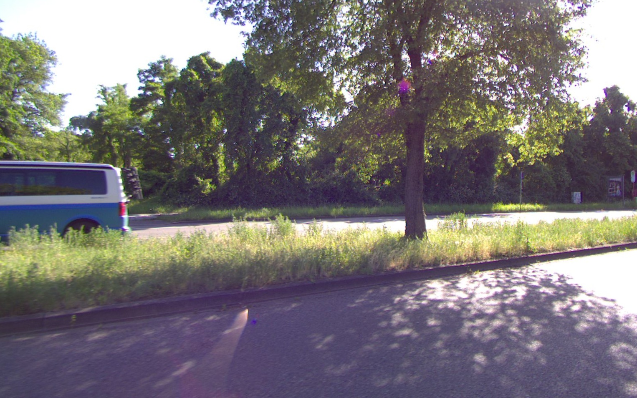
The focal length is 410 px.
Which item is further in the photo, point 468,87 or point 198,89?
point 198,89

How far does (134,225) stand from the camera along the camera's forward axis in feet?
32.8

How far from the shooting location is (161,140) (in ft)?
126

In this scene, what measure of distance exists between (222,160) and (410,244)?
25770mm

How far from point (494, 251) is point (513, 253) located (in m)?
0.50

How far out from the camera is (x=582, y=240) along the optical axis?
9732 millimetres

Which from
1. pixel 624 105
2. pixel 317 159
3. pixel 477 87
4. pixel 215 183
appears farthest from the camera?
pixel 624 105

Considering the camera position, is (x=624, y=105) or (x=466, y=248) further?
(x=624, y=105)

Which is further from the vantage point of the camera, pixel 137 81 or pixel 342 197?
pixel 137 81

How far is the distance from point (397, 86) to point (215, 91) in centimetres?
2217

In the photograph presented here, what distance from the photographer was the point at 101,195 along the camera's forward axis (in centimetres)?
971

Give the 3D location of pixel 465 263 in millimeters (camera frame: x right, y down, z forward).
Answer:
(2599, 1083, 7164)

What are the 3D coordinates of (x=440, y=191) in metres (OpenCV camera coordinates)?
(11.12, -0.64, 36.84)

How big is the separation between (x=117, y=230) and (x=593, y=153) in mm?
55426

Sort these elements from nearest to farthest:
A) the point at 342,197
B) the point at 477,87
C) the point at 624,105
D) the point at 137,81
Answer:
the point at 477,87, the point at 342,197, the point at 137,81, the point at 624,105

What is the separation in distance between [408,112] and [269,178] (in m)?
23.0

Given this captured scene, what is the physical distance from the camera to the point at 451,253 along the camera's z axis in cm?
735

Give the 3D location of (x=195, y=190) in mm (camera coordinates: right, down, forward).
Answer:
(-8064, -582, 27482)

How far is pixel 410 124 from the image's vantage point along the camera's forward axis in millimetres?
8242

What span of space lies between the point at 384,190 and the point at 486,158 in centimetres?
1364

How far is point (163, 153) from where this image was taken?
126 feet

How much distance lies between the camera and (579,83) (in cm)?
966

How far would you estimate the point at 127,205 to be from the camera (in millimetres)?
9972
